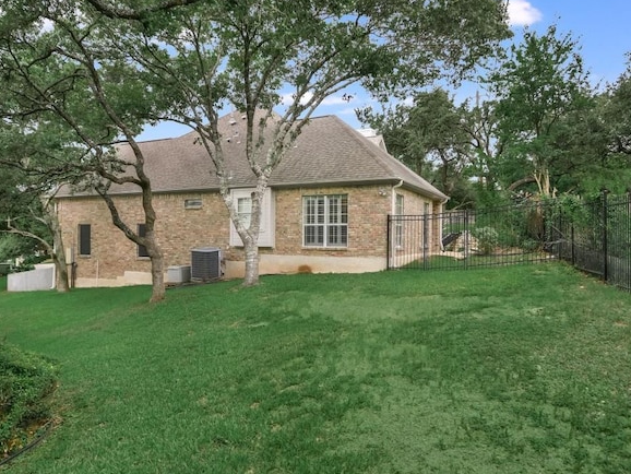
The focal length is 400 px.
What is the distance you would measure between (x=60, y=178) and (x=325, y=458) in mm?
11041

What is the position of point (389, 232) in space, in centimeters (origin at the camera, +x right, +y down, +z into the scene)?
(232, -16, 1241)

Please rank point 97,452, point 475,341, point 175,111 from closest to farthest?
point 97,452
point 475,341
point 175,111

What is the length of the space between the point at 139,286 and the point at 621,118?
2266 cm

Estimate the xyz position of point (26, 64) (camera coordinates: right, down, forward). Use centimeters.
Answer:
(-709, -423, 987)

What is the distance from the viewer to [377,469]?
113 inches

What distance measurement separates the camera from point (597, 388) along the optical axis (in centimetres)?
360

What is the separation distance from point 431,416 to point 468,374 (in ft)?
3.09

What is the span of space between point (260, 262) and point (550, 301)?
9.76 meters

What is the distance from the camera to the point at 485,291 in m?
7.95

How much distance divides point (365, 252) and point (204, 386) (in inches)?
334

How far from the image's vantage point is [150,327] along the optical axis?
871 cm

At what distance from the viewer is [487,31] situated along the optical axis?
402 inches

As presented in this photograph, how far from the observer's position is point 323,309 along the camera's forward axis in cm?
795

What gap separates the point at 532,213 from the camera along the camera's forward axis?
47.5 feet

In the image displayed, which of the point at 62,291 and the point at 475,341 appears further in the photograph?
the point at 62,291

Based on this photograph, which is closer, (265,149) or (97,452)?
(97,452)

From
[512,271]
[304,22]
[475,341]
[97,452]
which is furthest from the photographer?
[512,271]

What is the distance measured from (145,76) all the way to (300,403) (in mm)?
11282

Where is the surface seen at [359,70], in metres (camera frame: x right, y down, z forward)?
(1.24, -4.64, 10.95)

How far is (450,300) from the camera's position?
746 cm

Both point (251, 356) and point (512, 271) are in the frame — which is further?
point (512, 271)

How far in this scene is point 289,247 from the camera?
1386 cm
